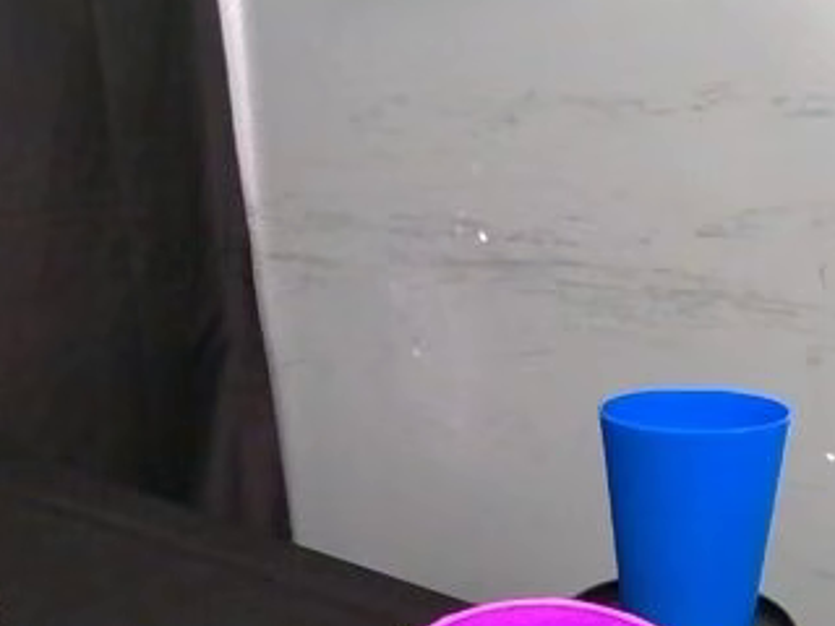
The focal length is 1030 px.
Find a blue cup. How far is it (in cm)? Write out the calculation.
Position in the image: (695, 455)
Edges: (614, 524), (771, 524)
Apparent span = 771 − 614 = 157 px
Actual span ≈ 5.1 cm
Depth = focal length × actual span / apparent span = 1030 × 5.1 / 157 = 33.5 cm
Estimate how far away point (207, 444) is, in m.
1.094
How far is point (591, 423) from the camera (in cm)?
86.7
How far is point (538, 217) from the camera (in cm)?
85.5
